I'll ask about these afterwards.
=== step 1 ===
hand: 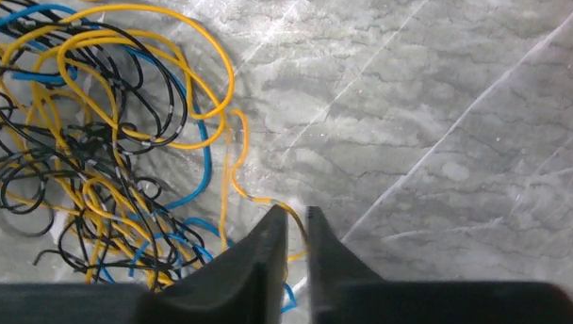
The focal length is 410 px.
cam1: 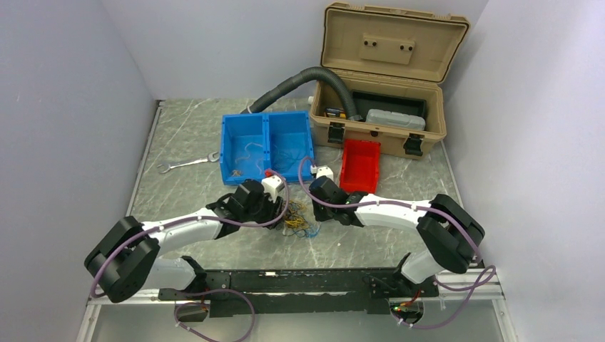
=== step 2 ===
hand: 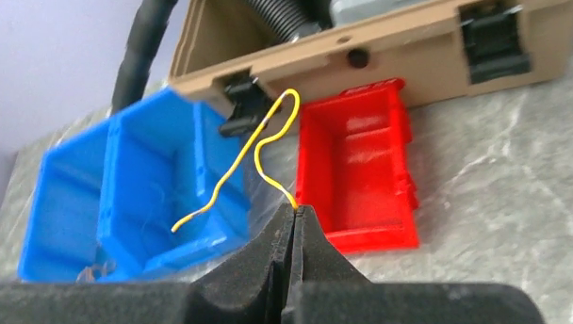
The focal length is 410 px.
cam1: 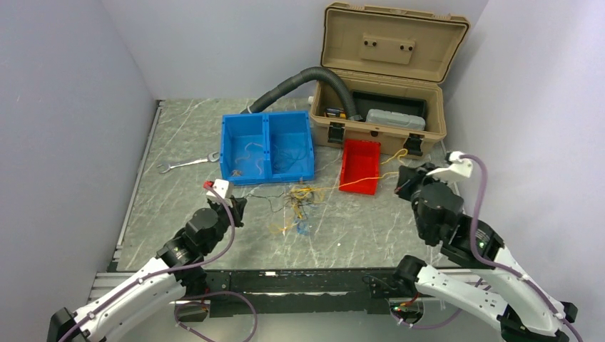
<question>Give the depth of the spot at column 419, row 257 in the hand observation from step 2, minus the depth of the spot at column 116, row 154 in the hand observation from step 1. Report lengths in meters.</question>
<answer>0.258 m.</answer>
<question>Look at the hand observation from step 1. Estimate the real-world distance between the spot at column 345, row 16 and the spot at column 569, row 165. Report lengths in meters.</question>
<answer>0.100 m.</answer>
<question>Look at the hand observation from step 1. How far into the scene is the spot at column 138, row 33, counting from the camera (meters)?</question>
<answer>0.164 m.</answer>
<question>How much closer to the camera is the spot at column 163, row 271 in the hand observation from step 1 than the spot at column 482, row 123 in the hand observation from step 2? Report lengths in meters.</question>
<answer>0.284 m.</answer>
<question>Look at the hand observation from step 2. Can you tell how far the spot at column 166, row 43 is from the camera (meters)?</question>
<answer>0.755 m.</answer>
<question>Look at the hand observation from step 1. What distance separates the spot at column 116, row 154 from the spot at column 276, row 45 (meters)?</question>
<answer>0.082 m.</answer>
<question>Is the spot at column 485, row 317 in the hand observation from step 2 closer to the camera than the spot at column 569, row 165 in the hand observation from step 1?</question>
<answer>Yes.</answer>
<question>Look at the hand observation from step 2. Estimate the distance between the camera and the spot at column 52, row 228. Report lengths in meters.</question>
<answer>0.621 m.</answer>
